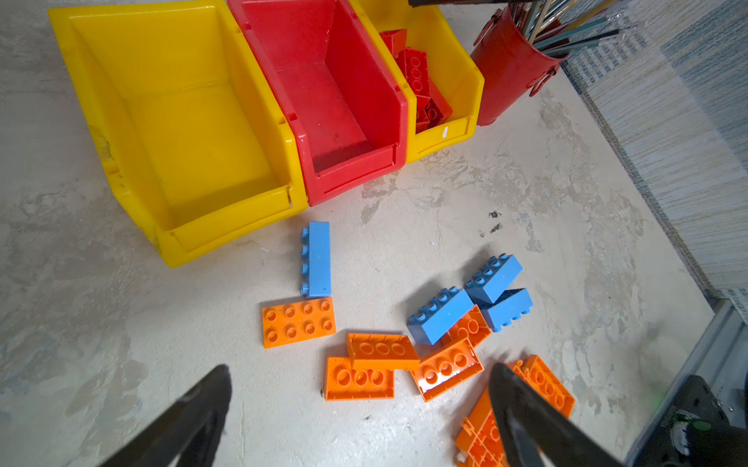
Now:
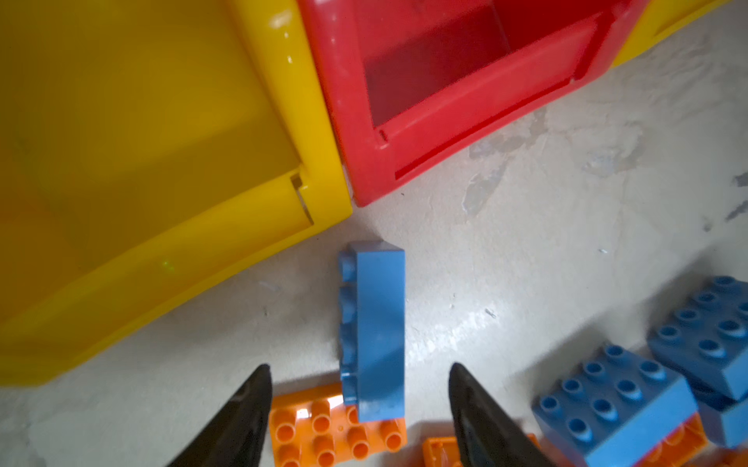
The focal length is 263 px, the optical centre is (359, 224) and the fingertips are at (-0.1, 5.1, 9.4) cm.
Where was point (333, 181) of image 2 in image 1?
[301, 192]
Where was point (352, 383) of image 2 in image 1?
[306, 281]
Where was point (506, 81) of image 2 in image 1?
[363, 162]
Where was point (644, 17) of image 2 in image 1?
[409, 146]
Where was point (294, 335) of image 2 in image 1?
[276, 275]
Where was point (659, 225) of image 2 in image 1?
[458, 232]
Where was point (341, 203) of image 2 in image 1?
[303, 202]
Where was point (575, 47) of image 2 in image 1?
[388, 154]
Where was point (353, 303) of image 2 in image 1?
[307, 245]
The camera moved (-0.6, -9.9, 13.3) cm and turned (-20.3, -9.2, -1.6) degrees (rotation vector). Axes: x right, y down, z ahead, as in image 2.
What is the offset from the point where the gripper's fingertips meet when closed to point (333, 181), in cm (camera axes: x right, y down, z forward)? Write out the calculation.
Match in image 1: (301, 192)
Lens distortion: small
Without the rotation = (301, 192) rotated by (20.3, 9.2, 1.6) degrees = (343, 89)
Shift in y = 89 - 181 = -92 px
Pixels from centre = 89 - 224 = -135 px
Depth = (focal length * move down - pixels from centre * move ahead) / shift = (263 * (-9.9) - (-135) * 13.3) / (-92) = (-2603.7 - (-1795.5)) / (-92) = -808.2 / (-92) = 8.8 cm
Right of the camera = (x - centre x) * depth / focal length = (333 - 359) * 8.8 / 263 = -0.9 cm
Down from the camera = (y - centre y) * depth / focal length = (181 - 224) * 8.8 / 263 = -1.4 cm
From the fingertips = (right, down, depth) - fingertips = (-0.9, -1.4, 8.8) - (-0.1, 5.1, 9.4) = (-0.8, -6.5, -0.6) cm
Would the fingertips close on that exact spot? no
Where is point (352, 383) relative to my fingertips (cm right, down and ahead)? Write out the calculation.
Match in image 1: (306, 281)
Lens distortion: small
Without the rotation = (306, 281) rotated by (20.3, 9.2, 1.6) degrees = (349, 185)
Shift in y = 185 - 383 = -198 px
Pixels from centre = 185 - 224 = -39 px
Depth = (focal length * move down - pixels from centre * move ahead) / shift = (263 * (-9.9) - (-39) * 13.3) / (-198) = (-2603.7 - (-518.7)) / (-198) = -2085 / (-198) = 10.5 cm
Right of the camera ≈ -0.3 cm
Down from the camera ≈ 5.9 cm
From the fingertips = (right, down, depth) - fingertips = (-0.3, 5.9, 10.5) - (-0.1, 5.1, 9.4) = (-0.2, 0.8, 1.1) cm
Would the fingertips close on that exact spot? maybe
